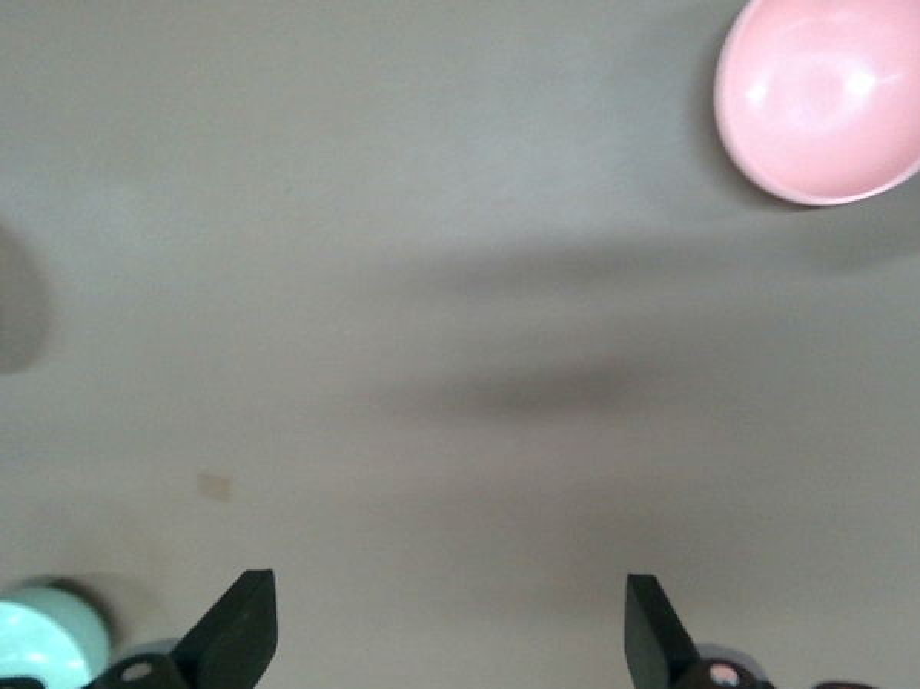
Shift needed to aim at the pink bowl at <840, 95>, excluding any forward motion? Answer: right by 9.2 in; up by 8.2 in
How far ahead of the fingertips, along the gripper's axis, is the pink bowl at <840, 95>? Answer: around 9.2 in
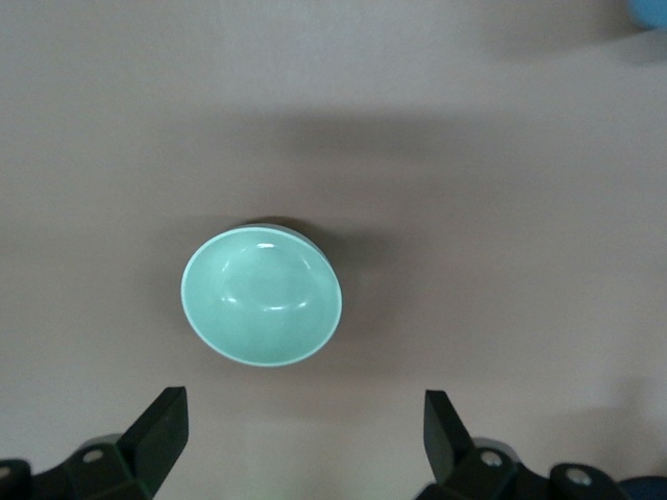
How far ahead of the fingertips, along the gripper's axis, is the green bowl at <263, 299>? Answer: around 9.0 in
